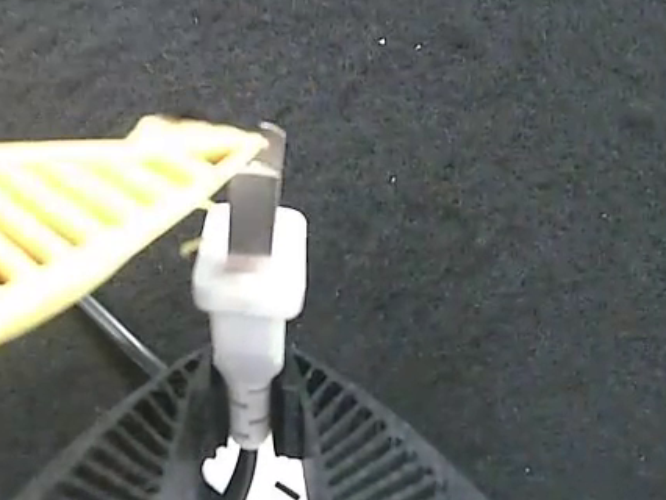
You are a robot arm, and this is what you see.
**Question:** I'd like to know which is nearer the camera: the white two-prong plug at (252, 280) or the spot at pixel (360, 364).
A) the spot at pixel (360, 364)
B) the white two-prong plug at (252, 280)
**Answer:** B)

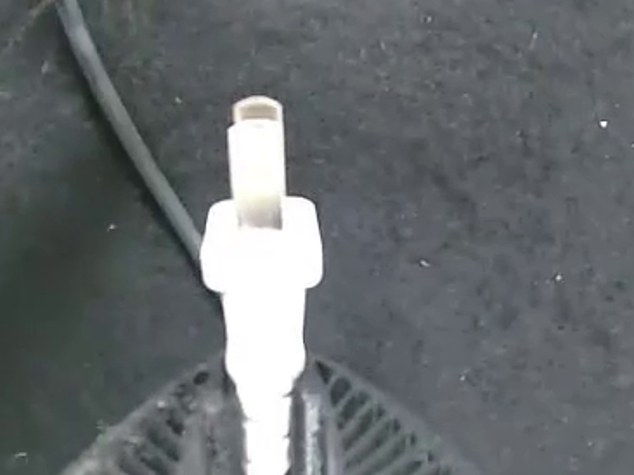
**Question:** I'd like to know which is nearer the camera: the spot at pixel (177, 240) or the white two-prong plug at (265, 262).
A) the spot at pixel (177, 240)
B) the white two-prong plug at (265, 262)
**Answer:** B)

